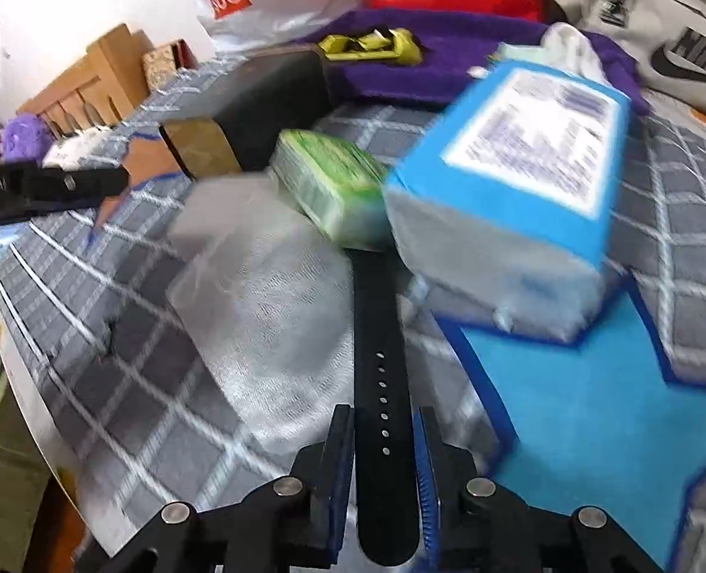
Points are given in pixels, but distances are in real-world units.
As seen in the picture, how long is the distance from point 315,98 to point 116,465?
0.283 m

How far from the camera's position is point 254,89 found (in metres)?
0.217

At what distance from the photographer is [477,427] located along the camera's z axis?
13.0 centimetres

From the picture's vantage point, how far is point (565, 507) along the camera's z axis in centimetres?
10.2

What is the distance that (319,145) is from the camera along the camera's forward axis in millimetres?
180

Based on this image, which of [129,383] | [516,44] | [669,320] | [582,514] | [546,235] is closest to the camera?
[582,514]

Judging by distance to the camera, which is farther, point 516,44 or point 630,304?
point 516,44

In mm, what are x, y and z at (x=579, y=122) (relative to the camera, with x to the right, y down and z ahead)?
(106, -83, 140)

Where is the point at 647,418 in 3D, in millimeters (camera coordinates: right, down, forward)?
(124, 53, 110)

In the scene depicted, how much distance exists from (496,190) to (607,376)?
0.093 meters

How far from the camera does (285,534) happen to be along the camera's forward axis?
62mm

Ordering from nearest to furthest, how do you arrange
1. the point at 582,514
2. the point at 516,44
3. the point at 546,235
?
the point at 582,514
the point at 546,235
the point at 516,44

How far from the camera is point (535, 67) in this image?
0.581 ft

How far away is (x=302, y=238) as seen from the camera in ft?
0.568

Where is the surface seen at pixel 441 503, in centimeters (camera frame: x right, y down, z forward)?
(1.9, 4.7, 6.9)

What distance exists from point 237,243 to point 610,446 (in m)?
0.192

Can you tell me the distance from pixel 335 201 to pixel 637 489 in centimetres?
17.7

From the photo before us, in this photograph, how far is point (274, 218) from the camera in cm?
17.8

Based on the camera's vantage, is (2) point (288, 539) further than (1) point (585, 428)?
No

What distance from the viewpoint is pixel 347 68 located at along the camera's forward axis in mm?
263

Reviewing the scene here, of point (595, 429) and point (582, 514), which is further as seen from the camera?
point (595, 429)

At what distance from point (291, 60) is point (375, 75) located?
0.216ft
